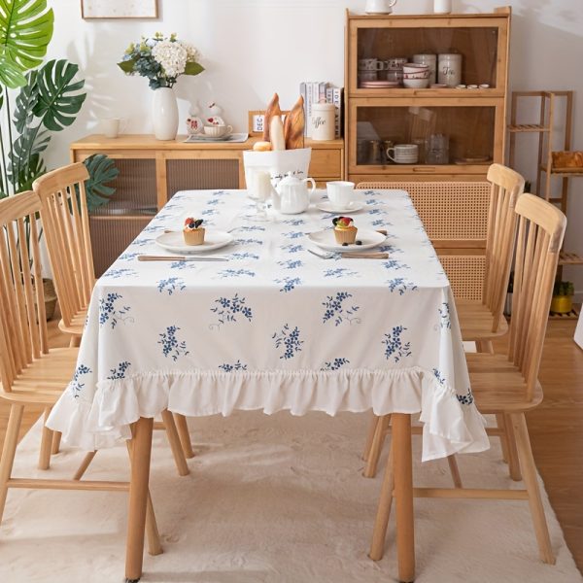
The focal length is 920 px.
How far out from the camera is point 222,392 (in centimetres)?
214

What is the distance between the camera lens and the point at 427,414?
2109 millimetres

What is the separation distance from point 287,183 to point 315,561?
3.68ft

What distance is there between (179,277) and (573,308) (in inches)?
115

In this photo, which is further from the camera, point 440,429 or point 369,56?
point 369,56

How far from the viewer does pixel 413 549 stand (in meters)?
2.26

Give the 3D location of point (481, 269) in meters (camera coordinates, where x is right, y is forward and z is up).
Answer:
(0.83, 4.02, 0.10)

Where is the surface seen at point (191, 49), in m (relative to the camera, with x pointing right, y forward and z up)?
(-0.47, 4.35, 1.14)

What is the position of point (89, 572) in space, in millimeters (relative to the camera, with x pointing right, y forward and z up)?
(-510, 2342, -712)

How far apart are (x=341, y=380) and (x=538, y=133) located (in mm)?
2830

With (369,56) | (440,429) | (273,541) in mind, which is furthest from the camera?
(369,56)

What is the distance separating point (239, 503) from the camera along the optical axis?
8.79 feet

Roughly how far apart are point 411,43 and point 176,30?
1147 millimetres

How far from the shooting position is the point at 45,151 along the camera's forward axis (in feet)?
15.3

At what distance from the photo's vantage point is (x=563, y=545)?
2438 mm

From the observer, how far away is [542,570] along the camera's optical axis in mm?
2328

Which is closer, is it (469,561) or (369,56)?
(469,561)

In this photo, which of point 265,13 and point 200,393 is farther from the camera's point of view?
point 265,13

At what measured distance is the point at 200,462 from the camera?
2945mm

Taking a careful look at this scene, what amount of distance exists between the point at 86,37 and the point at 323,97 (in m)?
1.20

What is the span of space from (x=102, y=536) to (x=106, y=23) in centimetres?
283

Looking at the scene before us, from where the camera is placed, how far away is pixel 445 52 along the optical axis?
13.9 feet

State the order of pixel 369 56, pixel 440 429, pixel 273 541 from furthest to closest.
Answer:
pixel 369 56
pixel 273 541
pixel 440 429
